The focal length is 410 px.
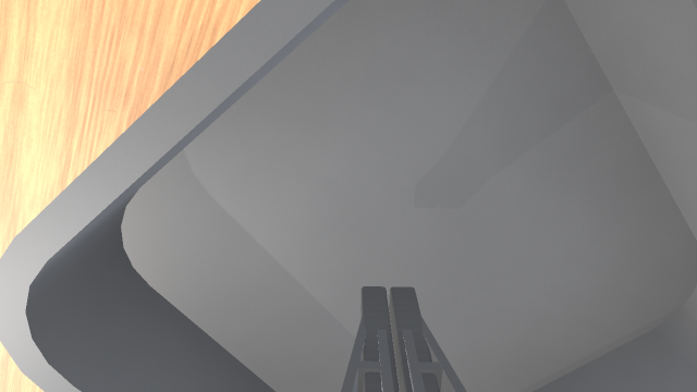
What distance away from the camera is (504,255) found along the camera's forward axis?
135 mm

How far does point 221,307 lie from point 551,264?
0.369 ft

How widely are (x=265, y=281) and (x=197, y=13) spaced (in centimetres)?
8.4

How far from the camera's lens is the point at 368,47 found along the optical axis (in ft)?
0.361

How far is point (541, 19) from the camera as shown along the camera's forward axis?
107 millimetres

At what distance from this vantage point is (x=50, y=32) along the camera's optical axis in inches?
4.41

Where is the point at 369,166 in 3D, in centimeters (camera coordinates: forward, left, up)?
(12.3, -0.6, 0.9)

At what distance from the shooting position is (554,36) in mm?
109

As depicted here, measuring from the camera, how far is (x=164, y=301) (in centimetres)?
14.2

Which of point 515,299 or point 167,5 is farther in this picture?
point 515,299

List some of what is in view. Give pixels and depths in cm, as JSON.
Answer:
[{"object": "tray", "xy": [387, 185], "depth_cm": 12.6}]

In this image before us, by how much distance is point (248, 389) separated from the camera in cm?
14.8

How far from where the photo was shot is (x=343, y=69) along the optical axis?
11.2 cm

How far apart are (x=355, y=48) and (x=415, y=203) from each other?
0.049 m

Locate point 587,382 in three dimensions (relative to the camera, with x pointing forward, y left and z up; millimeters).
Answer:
(147, -85, -67)

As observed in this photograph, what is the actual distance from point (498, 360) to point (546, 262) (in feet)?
0.142

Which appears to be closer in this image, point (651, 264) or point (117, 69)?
point (117, 69)
